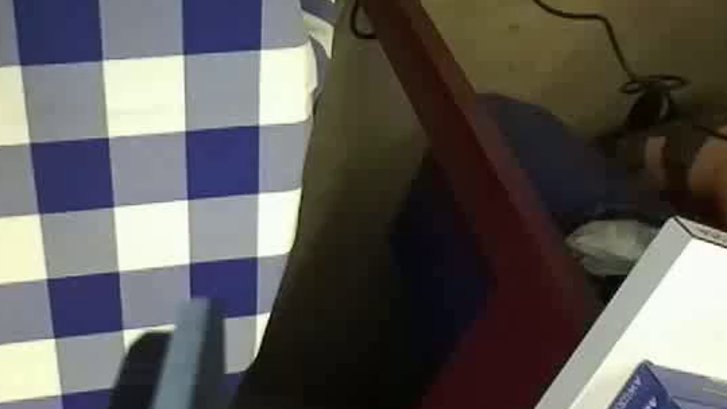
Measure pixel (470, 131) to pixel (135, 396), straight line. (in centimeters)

Around 80.4 cm, point to point.

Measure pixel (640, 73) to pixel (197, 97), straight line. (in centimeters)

Around 112.8 cm, point to point.

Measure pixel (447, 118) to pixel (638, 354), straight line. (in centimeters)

Around 35.8 cm, point to point.

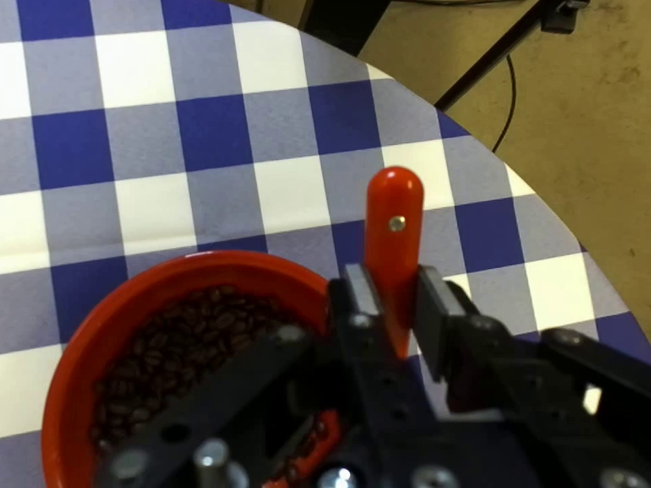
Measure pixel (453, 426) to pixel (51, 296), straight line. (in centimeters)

Around 24.9 cm, point to point.

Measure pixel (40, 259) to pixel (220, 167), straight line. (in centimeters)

Around 11.4 cm, point to point.

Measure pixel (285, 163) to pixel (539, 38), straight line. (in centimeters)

Around 117.1 cm, point to point.

